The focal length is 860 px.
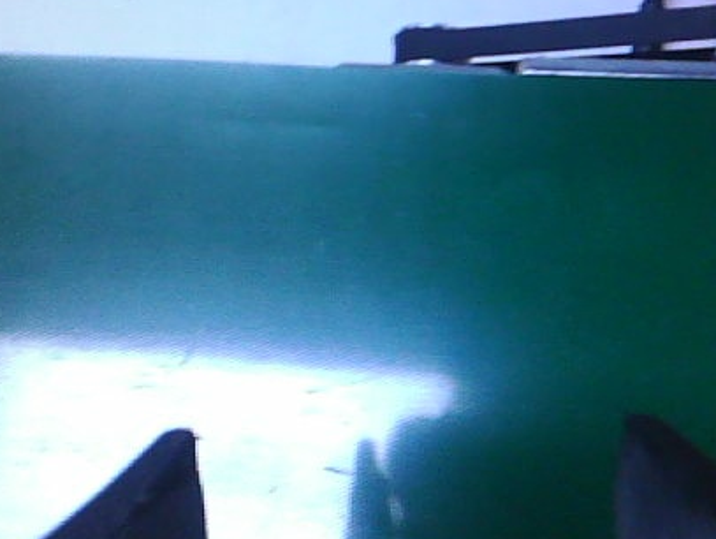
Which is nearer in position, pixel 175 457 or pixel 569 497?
pixel 175 457

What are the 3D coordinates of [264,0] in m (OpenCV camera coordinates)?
(-0.035, -0.100, 0.325)

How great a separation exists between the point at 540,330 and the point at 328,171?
2.75 inches

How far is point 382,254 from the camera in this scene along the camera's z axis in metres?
0.226

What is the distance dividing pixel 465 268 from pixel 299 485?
0.068m

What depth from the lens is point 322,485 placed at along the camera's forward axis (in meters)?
0.216

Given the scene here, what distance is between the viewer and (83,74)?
245 millimetres

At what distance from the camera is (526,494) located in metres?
0.210

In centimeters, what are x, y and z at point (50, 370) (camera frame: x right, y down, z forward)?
(-7.9, 2.6, 23.0)

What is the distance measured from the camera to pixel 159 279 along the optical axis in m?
0.232

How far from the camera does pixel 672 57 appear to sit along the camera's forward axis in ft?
0.768

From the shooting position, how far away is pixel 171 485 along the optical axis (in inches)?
3.91

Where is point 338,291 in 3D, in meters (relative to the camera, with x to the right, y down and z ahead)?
(-0.005, 0.006, 0.225)

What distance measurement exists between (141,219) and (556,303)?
0.112 metres

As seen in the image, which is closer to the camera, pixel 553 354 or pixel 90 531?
pixel 90 531

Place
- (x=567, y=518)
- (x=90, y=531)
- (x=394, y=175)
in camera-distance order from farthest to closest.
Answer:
(x=394, y=175) > (x=567, y=518) > (x=90, y=531)

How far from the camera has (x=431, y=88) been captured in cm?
23.2

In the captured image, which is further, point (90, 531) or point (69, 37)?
point (69, 37)

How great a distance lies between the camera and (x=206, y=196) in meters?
0.235

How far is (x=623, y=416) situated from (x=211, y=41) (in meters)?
0.204

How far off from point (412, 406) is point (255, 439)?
0.040 metres

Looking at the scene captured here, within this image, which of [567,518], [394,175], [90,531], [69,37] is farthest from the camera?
[69,37]

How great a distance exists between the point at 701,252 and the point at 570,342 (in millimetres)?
40
